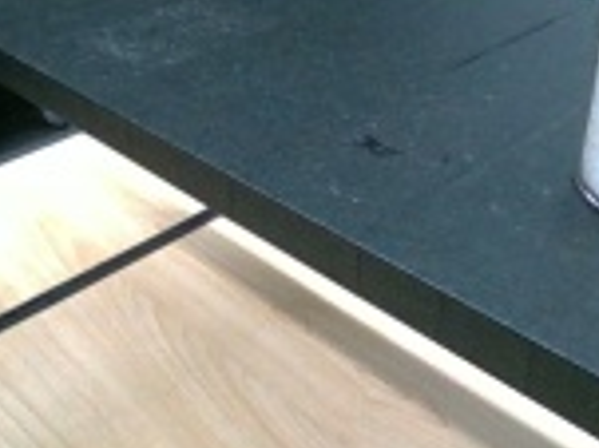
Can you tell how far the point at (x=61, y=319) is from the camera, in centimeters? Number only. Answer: 44.9
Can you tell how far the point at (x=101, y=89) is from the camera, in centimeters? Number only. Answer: 23.7
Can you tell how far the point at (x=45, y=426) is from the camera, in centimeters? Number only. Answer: 38.4
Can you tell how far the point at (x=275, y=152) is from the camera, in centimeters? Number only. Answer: 20.5
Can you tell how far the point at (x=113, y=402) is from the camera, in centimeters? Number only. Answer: 39.7
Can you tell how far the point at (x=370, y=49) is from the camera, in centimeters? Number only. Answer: 25.8
